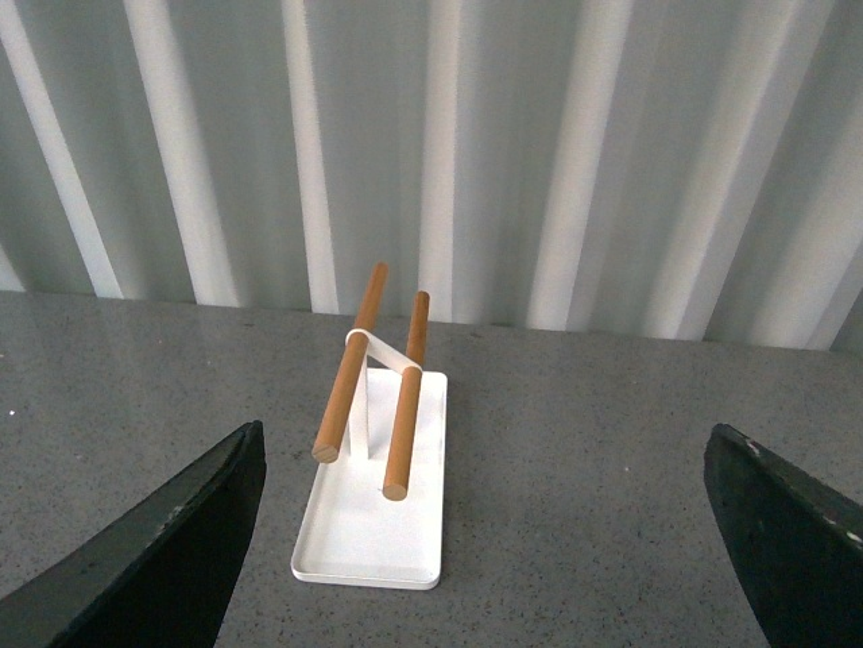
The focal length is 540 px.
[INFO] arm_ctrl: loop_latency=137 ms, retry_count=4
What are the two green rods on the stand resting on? The rods are brown, above a white base.
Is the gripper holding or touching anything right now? No, it's open and empty.
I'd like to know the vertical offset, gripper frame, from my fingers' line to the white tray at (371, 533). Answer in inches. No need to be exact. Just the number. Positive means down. 10
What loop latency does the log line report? The log line reports a loop latency of 137 ms.
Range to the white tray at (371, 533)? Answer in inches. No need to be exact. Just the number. 16
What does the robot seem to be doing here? It may be about to reach for the stand with the rods, but no action is clear yet.
